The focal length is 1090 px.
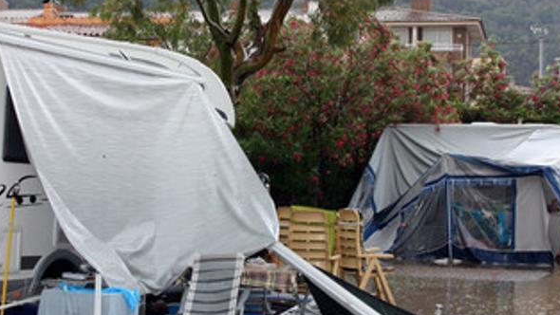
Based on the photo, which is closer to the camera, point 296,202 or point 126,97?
point 126,97

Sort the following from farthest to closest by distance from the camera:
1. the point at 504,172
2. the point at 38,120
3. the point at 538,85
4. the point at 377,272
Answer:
the point at 538,85, the point at 504,172, the point at 377,272, the point at 38,120

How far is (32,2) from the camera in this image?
51.6m

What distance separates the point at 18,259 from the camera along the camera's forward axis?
8972mm

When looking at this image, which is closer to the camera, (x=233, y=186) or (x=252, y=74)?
(x=233, y=186)

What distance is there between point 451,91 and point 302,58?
7581 mm

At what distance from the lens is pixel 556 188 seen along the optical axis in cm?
1822

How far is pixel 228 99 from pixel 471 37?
2130 inches

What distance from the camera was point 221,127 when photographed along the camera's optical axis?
34.8 feet

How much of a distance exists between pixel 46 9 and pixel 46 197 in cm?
2756

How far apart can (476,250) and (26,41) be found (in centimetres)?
1177

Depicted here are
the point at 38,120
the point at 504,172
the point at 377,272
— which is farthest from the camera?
the point at 504,172

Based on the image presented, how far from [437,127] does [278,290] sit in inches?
400

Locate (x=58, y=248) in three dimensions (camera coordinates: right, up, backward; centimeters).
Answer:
(-193, -79, -943)

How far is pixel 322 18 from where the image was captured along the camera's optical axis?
1816cm

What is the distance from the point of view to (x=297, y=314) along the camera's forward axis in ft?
33.9

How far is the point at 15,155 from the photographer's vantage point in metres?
8.96

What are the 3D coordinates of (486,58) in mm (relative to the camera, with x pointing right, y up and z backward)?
(4927, 2370, -26176)

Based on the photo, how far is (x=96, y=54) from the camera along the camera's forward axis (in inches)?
384

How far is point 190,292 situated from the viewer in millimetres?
9595

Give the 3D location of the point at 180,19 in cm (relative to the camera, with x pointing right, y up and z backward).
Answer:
(-184, 256, -2013)

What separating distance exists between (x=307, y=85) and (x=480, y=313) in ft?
23.3

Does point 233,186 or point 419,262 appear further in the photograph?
point 419,262
